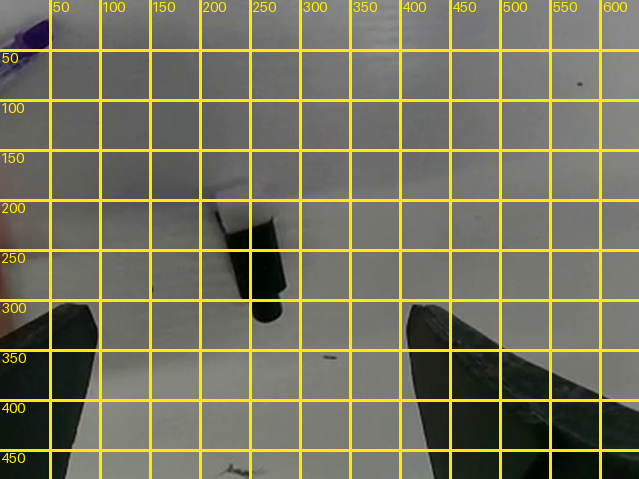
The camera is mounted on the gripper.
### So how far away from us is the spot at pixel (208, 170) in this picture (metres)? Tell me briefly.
Somewhere near 0.161m.

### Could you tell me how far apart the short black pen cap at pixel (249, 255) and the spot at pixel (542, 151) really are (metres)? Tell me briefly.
roughly 0.088m

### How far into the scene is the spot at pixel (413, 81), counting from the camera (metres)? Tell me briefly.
Somewhere near 0.166m.

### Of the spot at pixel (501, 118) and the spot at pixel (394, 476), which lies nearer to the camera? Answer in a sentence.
The spot at pixel (501, 118) sits closer.

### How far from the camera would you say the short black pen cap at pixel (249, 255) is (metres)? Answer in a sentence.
The camera is 0.168m from the short black pen cap at pixel (249, 255).

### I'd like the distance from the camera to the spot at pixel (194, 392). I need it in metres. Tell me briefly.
Maybe 0.203m.

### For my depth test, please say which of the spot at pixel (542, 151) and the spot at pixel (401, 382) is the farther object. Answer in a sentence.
My answer is the spot at pixel (401, 382).

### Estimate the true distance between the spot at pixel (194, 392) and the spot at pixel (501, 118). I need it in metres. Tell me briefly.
About 0.119m apart.

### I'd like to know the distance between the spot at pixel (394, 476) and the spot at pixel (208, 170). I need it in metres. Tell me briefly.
~0.160m

